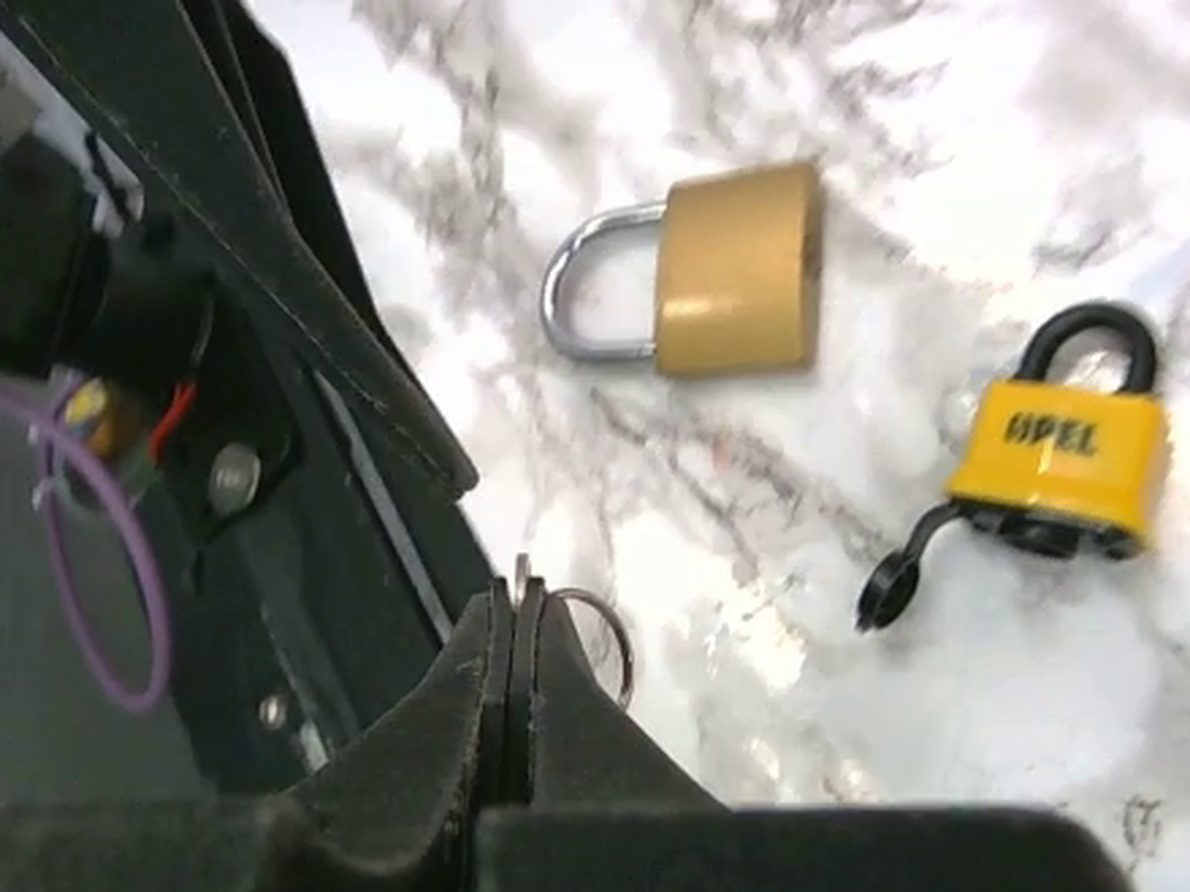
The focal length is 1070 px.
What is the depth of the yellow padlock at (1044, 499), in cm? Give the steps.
Actual span ≈ 4.7 cm
Endpoints: (965, 450), (1133, 555)
Span in the image = √((1133 − 965)² + (555 − 450)²) = 198 px
Distance from the camera = focal length × actual span ÷ span in the image = 1070 × 4.7 ÷ 198 = 25.4 cm
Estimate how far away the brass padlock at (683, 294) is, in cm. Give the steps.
Actual span ≈ 6.4 cm
Endpoints: (674, 187), (691, 376)
Span in the image = √((691 − 674)² + (376 − 187)²) = 190 px
Distance from the camera = focal length × actual span ÷ span in the image = 1070 × 6.4 ÷ 190 = 36.0 cm
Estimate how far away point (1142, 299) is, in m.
0.28
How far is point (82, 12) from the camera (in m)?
0.10
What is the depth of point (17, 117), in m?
0.16
